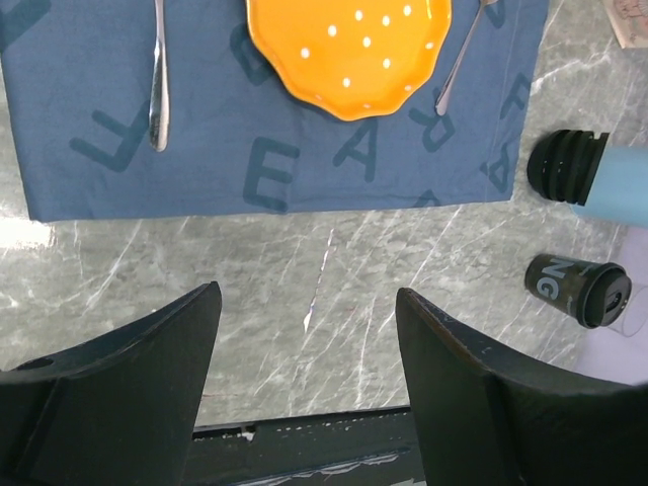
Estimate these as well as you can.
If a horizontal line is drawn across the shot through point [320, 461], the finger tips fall above it.
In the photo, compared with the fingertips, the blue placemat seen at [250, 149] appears higher.
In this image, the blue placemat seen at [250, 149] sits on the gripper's left.
